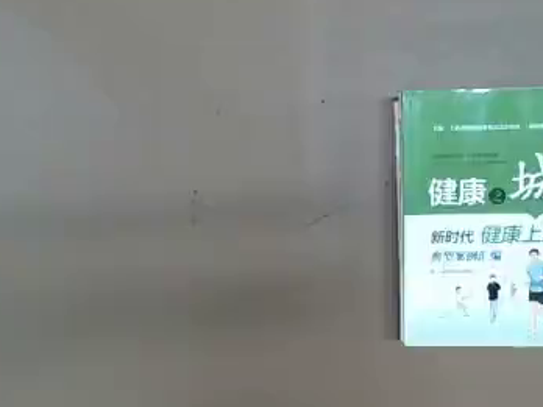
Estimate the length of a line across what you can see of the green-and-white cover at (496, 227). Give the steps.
Physical span ≈ 23.7 cm
Edges: (496, 89), (496, 345)
Span in the image = 345 - 89 = 256 px
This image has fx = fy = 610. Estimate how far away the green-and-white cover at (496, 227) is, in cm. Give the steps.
Distance = focal length × physical span / span in the image = 610 × 23.7 / 256 = 56.5 cm
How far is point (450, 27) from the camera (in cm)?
57.3
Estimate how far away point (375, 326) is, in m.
0.61
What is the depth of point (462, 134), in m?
0.55
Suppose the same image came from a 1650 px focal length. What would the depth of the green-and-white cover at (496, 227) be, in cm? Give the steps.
Distance = focal length × physical span / span in the image = 1650 × 23.7 / 256 = 152.8 cm
